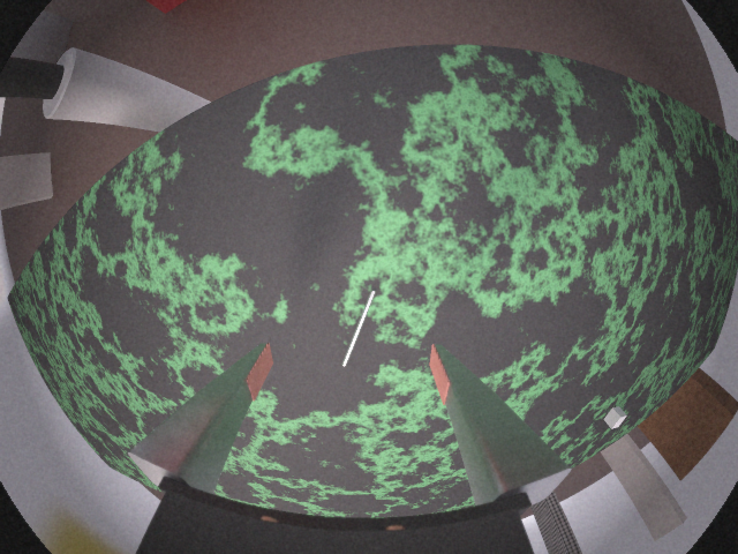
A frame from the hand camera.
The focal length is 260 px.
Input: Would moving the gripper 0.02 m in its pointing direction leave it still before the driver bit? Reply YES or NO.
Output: YES.
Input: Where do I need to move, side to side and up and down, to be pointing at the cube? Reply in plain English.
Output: 0.375 m to the right and 0.178 m down in the end effector's frame.
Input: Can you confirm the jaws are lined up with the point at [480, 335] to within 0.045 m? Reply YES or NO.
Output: NO.
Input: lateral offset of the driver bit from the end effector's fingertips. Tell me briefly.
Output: Approximately 0.005 m to the right.
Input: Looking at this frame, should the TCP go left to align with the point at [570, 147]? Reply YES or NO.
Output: NO.
